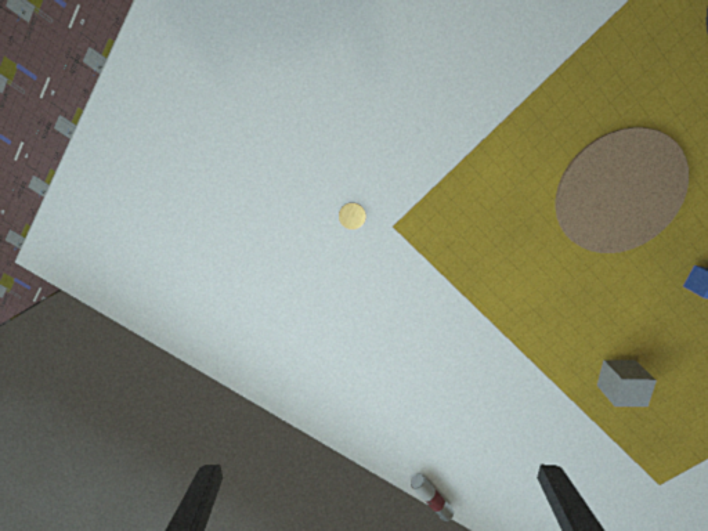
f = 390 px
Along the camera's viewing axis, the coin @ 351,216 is 34 centimetres out.
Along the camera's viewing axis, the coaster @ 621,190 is 33 centimetres out.
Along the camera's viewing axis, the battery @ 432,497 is 45 centimetres out.
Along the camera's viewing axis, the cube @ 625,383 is 36 centimetres out.
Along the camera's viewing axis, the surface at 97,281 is 38 centimetres out.
